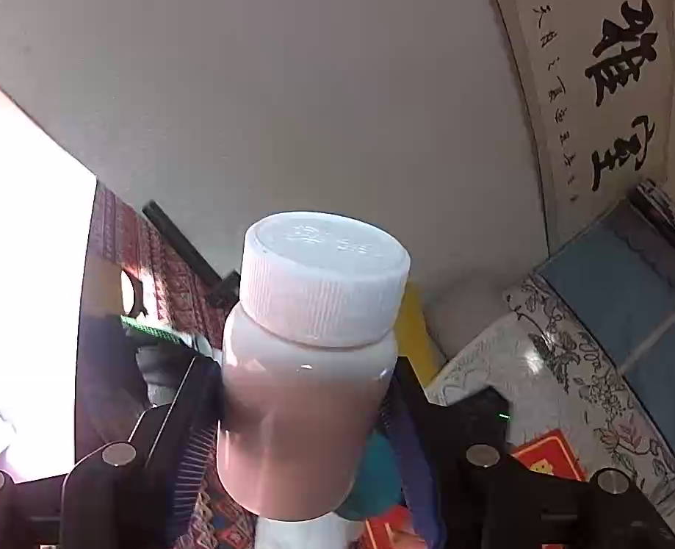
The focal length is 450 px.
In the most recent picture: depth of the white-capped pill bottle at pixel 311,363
Approximately 0.092 metres
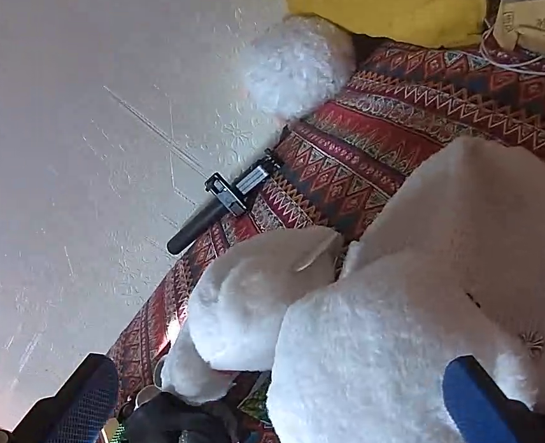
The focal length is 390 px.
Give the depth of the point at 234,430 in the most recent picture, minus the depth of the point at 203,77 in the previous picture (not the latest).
-0.355 metres
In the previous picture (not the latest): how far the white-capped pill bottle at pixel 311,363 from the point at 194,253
Approximately 0.795 metres
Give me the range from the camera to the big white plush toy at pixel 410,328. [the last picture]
Approximately 0.154 metres
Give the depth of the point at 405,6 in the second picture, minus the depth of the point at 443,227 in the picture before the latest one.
-0.751 metres
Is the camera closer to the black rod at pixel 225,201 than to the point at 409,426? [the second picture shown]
No
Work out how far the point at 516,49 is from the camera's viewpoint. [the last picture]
Approximately 0.347 metres
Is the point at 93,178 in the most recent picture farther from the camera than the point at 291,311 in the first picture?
Yes
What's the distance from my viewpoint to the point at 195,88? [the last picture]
Approximately 0.652 metres
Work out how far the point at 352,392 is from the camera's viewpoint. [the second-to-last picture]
Approximately 0.095 metres
